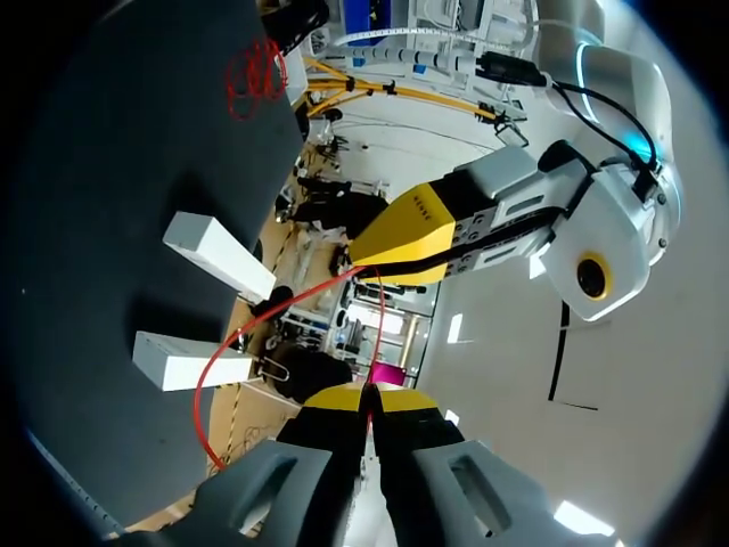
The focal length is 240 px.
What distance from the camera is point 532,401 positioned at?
5.191ft

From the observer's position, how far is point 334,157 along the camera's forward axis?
2.739m

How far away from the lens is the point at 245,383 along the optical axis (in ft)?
5.976

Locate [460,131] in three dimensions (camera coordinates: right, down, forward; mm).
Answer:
(931, -1526, 2023)

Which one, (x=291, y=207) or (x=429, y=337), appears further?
(x=429, y=337)

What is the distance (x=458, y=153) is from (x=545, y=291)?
5.816ft

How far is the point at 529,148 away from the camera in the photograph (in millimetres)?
1827

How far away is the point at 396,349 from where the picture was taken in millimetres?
5944

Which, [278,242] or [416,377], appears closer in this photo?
[278,242]

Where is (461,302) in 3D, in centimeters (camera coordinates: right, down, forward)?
(194.1, 50.2, 485.4)

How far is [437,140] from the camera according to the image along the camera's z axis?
88.88 inches

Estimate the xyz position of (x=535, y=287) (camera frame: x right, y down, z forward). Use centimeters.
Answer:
(177.4, 9.4, 214.0)

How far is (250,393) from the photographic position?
6.965 ft

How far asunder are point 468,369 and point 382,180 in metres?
3.164

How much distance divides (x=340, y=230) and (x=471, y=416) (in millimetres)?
2867

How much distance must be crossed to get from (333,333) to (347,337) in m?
1.322

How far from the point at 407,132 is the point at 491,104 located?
1239 mm

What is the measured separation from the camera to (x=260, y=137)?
0.469 meters

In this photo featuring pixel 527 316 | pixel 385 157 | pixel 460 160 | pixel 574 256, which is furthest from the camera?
pixel 385 157

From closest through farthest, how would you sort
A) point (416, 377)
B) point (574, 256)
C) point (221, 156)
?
point (574, 256), point (221, 156), point (416, 377)

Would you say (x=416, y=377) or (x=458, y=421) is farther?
(x=416, y=377)

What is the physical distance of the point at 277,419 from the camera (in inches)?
117.06

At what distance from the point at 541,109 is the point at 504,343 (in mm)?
2614
